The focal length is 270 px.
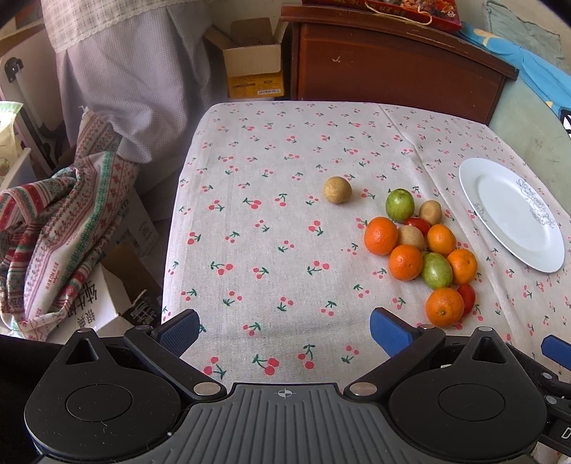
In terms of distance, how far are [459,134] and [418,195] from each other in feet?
0.776

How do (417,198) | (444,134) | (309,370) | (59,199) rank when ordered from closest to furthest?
(309,370) → (417,198) → (59,199) → (444,134)

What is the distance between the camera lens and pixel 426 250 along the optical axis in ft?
0.739

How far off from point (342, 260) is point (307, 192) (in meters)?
0.084

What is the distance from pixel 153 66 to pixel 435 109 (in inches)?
21.78

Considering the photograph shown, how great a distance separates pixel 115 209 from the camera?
372mm

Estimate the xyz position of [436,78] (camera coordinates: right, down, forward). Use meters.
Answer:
(0.282, -0.317, 0.367)

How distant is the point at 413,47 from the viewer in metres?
0.325

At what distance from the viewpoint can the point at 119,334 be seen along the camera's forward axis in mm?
305

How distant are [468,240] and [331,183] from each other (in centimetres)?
16.0

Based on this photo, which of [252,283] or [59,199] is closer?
[252,283]

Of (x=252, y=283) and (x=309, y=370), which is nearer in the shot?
(x=309, y=370)

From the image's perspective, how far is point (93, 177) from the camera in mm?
359

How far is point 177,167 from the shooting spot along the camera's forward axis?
0.570 m

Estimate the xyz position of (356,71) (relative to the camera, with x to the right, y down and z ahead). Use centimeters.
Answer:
(12.2, -30.5, 37.9)

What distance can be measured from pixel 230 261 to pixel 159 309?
0.770 ft

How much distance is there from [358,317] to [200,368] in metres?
0.119

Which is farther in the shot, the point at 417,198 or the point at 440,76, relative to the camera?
the point at 440,76

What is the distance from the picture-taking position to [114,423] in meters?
0.040

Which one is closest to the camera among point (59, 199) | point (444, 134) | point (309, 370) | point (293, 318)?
point (309, 370)

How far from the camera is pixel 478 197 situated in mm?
267

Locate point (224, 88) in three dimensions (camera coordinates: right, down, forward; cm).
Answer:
(-14.5, -37.1, 53.4)

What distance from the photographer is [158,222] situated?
0.636 meters
